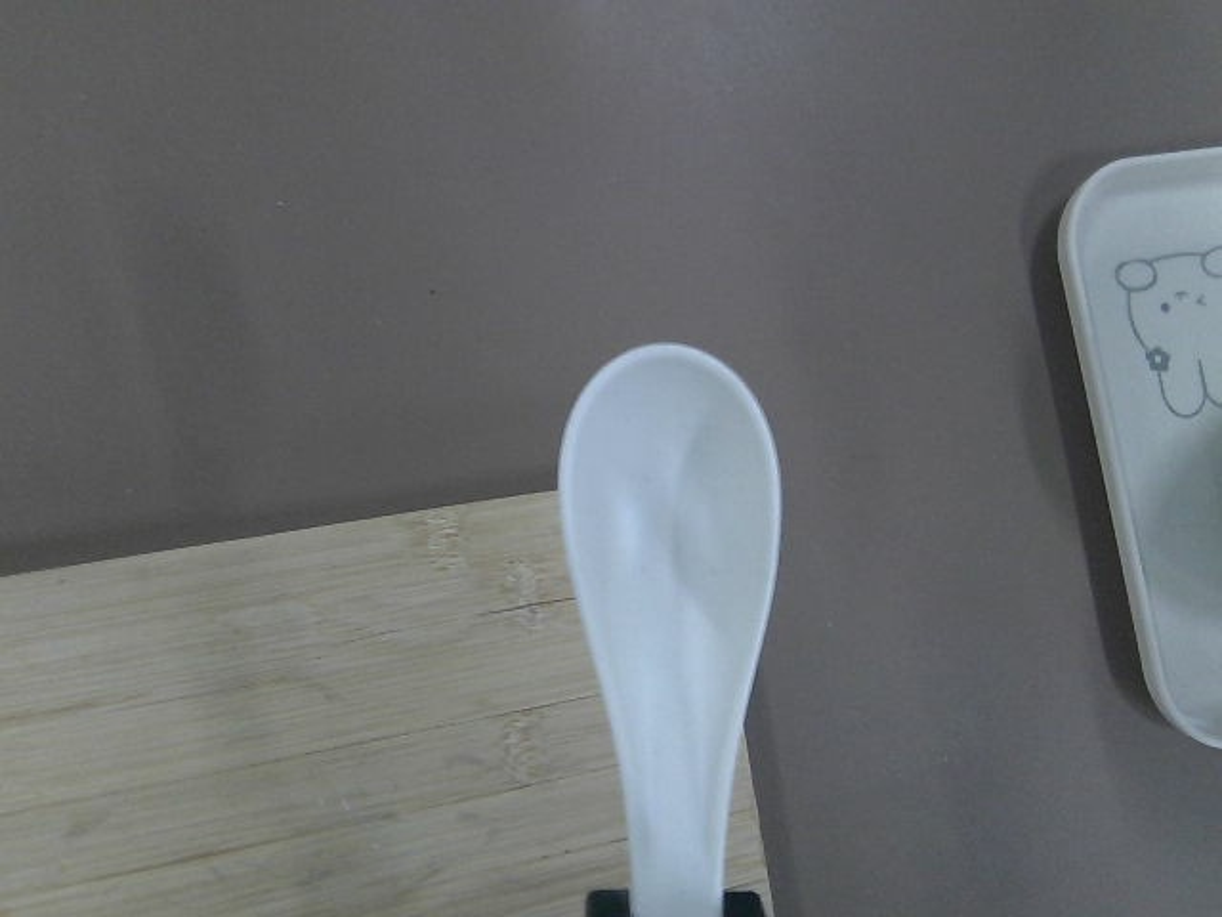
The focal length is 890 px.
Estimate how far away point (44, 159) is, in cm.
26.7
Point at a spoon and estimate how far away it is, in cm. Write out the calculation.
Position in the image: (669, 453)
Endpoints: (587, 630), (762, 630)
Apparent span = 762 − 587 = 175 px
Actual span ≈ 3.3 cm
Distance from the camera = focal length × actual span ÷ apparent span = 890 × 3.3 ÷ 175 = 16.8 cm
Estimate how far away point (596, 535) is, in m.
0.165
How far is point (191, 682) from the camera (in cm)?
25.0
